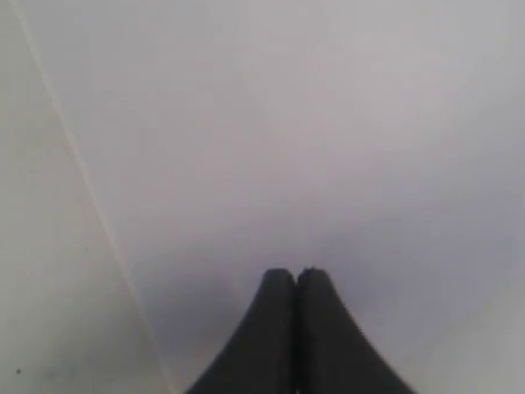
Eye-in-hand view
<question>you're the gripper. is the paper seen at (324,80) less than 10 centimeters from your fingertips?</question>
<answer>yep</answer>
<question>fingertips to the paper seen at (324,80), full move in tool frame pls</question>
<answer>right by 0.8 centimeters, up by 4.0 centimeters, forward by 3.9 centimeters</answer>
